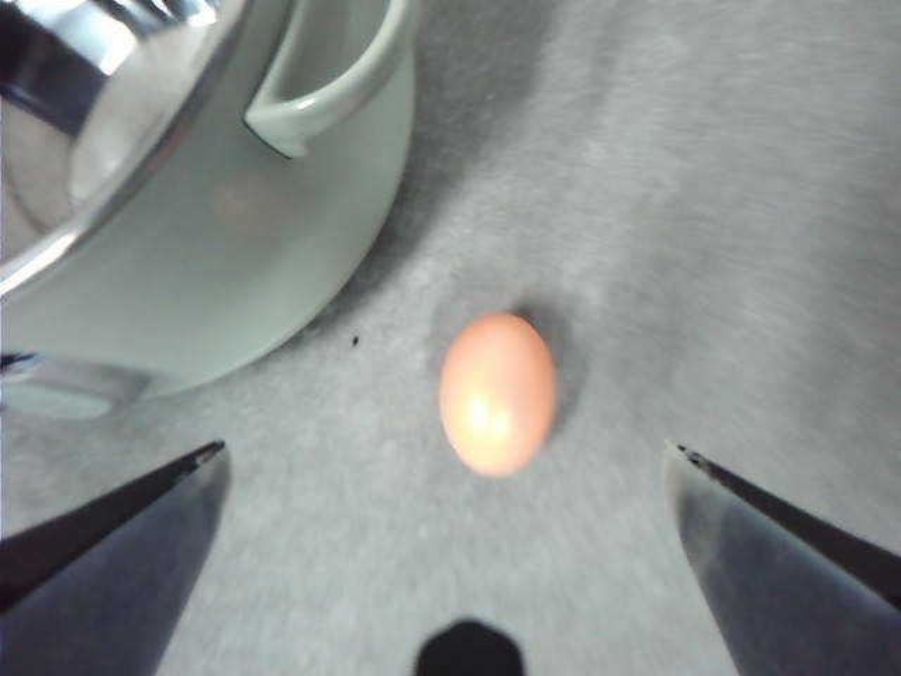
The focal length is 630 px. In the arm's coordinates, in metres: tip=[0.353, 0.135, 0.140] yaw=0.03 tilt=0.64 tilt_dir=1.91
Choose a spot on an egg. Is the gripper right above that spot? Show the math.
Egg: at (496, 392)
Going straight down, the gripper lands at: (520, 470)
Error right in the picture ≈ -0.006 m
Error up in the picture ≈ 0.027 m
Picture right, in the arm's axes = (cos(yaw), sin(yaw)) = (cos(0.03), sin(0.03)) = (1.000, 0.030)
Picture up, in the arm's axes = (-sin(yaw), cos(yaw)) = (-0.030, 1.000)
Move = error right · picture right + error up · picture up = -0.006 · (1.000, 0.030) + 0.027 · (-0.030, 1.000) = (-0.007, 0.027) m
Goal = tip + move = (0.353, 0.135) + (-0.007, 0.027) = (0.346, 0.162) m
Length of the move = √((-0.007)² + 0.027²) = 0.028 m
Lined up (within 0.02 m)? 0.028 ≥ 0.02, so no
